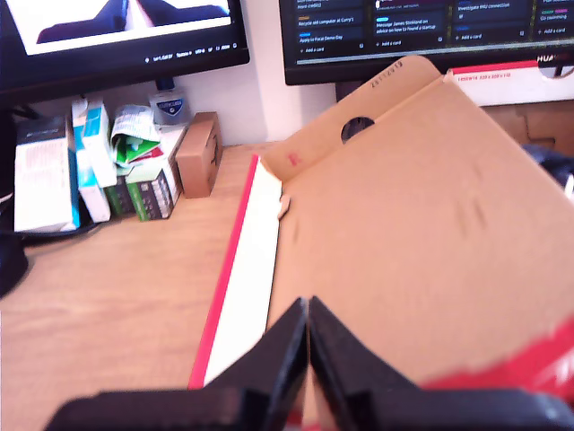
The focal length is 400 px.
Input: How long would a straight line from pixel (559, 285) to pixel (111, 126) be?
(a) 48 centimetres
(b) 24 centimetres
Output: (a) 48 centimetres
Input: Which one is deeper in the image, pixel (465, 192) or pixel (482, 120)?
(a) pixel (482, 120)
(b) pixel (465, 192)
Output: (a) pixel (482, 120)
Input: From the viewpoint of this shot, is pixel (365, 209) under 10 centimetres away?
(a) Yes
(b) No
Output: (b) No
